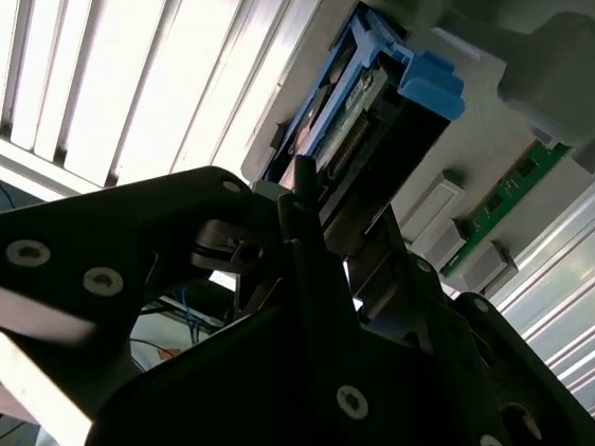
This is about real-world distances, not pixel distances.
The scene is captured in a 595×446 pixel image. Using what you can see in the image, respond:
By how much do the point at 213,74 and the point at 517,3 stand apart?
0.18m

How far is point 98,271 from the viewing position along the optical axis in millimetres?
73

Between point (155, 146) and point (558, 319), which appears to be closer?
point (155, 146)

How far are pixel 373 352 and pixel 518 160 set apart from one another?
0.24 m

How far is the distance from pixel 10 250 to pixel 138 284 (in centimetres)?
2.1

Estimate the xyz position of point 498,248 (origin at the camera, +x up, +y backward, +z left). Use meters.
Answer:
(-0.018, -0.298, -0.145)

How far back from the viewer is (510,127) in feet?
0.85

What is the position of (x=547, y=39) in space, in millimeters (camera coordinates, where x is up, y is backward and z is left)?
(52, -117, -71)

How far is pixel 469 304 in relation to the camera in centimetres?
11.9

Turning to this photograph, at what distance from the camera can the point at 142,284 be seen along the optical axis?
74mm

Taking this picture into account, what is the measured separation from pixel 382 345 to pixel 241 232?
1.81 inches

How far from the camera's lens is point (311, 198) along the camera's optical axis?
0.389 feet

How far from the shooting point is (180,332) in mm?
1358

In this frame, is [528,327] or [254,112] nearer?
[254,112]

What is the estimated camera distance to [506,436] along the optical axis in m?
0.07

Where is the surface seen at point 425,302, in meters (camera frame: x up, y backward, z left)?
(-0.020, -0.102, -0.031)

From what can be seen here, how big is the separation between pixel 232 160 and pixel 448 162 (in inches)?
5.83

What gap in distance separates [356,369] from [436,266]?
0.779 ft

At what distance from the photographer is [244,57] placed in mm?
263

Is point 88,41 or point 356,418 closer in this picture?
point 356,418

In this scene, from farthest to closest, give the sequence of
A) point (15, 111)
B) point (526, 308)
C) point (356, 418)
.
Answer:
point (526, 308) > point (15, 111) > point (356, 418)

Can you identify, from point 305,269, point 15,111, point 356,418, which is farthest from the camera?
point 15,111

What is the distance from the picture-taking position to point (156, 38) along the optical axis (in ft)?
0.86
